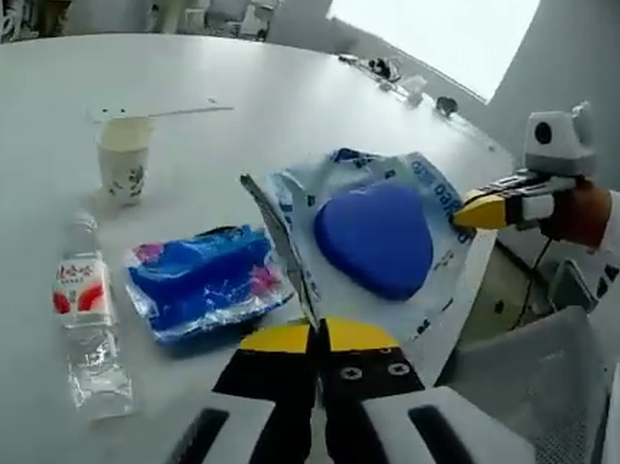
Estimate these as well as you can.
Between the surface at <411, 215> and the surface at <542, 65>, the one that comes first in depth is the surface at <411, 215>.
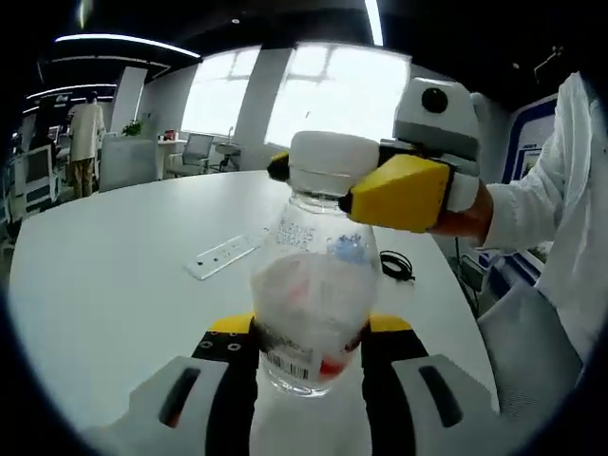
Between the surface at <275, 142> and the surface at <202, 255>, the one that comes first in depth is the surface at <202, 255>.
